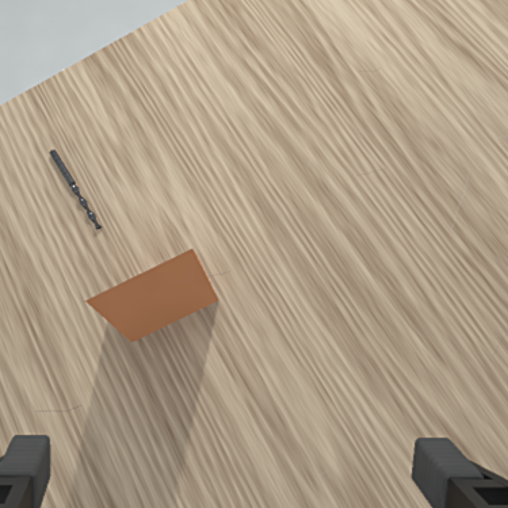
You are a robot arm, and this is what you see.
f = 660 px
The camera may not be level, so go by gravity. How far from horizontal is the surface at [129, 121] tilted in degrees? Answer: 0
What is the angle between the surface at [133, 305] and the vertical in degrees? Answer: 0
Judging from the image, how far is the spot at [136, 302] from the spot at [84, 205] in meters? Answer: 0.10
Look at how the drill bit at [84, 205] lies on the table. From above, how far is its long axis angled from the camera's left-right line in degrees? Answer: 57
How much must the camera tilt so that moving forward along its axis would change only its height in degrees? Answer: 22
